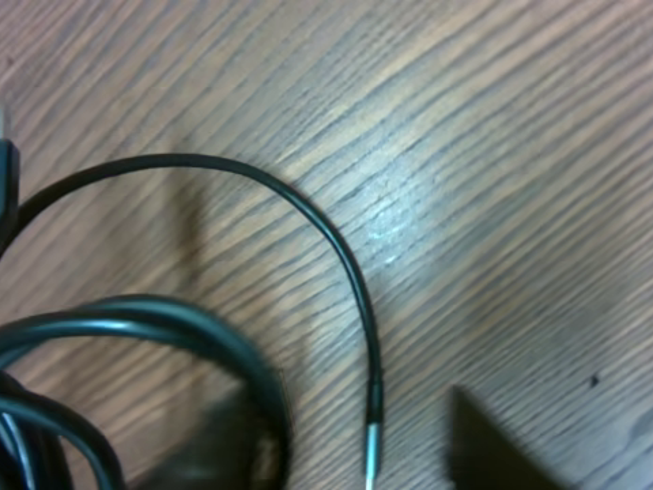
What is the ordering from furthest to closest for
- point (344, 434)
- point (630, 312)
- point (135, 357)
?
1. point (135, 357)
2. point (344, 434)
3. point (630, 312)

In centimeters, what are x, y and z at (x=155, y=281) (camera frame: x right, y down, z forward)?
(-7.7, 1.6, 20.7)

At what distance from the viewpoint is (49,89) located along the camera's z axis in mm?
221

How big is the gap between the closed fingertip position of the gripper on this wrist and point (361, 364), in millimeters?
90

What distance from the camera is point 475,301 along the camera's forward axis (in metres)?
0.17

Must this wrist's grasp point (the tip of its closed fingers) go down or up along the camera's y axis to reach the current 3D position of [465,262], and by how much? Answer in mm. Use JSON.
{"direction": "up", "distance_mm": 28}

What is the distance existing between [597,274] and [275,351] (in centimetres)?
13.4

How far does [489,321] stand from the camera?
0.17m

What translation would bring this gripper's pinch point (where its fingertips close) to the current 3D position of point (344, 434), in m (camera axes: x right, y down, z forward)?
(0.000, 0.045, 0.091)

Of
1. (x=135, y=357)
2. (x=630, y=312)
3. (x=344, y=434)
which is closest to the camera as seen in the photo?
(x=630, y=312)

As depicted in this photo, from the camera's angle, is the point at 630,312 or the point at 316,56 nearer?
the point at 630,312

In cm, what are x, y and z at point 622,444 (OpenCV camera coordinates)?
(11.3, 7.6, 15.8)

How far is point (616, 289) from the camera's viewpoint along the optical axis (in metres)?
0.16

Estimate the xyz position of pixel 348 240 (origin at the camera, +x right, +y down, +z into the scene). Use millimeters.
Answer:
(10, -2, 184)

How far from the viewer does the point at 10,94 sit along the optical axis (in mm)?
226

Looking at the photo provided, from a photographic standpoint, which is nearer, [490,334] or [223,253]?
[490,334]

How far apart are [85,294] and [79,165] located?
6.1cm

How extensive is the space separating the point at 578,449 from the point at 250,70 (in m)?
0.20

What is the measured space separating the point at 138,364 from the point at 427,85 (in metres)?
0.18

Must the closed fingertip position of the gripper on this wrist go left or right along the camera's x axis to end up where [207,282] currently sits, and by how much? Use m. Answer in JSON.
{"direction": "left", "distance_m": 0.060}

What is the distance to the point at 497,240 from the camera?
16.9 centimetres

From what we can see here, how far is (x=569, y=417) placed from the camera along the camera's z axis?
0.16 m

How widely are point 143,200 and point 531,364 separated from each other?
0.18 metres

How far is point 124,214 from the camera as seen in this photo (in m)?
0.21

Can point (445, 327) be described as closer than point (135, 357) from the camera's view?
Yes

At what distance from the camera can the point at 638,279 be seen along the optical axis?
0.514ft

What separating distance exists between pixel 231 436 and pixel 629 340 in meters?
0.16
